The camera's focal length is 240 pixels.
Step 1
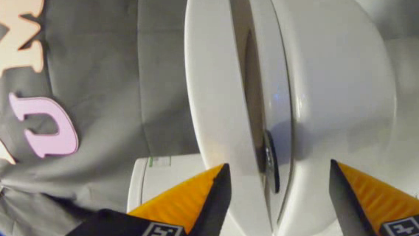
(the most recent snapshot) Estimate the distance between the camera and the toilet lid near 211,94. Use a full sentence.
The toilet lid near 211,94 lies at roughly 15.4 cm from the camera.

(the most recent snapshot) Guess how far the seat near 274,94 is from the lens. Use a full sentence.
In camera coordinates, the seat near 274,94 has a depth of 16.0 cm.

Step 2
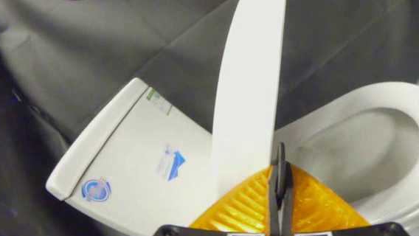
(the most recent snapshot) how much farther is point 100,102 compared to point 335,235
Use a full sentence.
Compared with point 335,235, point 100,102 is farther from the lens by 65.0 cm.

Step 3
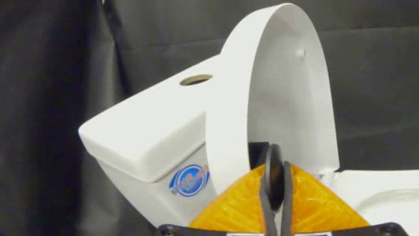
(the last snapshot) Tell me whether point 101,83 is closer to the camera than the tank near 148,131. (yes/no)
No

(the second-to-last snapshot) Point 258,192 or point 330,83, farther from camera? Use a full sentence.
Of point 258,192 and point 330,83, the more distant from the viewpoint is point 330,83.

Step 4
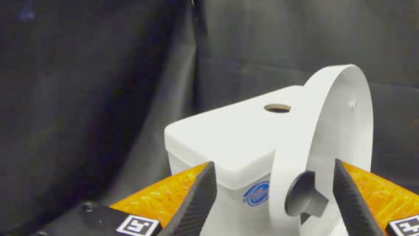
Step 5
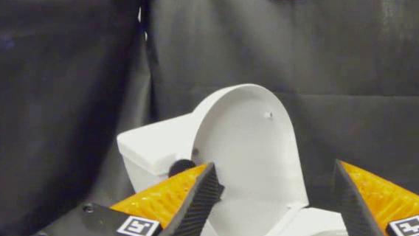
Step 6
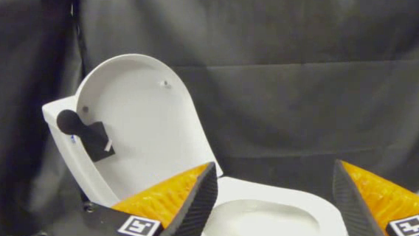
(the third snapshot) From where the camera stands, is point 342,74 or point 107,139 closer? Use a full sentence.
In the depth comparison of point 342,74 and point 107,139, the closer one is point 107,139.

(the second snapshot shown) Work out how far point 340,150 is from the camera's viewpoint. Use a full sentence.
The camera depth at point 340,150 is 43.5 cm.

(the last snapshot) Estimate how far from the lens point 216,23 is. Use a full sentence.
The photo places point 216,23 at a depth of 70.5 cm.

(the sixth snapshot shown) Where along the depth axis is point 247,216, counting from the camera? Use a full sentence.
The camera is separated from point 247,216 by 57.8 cm.

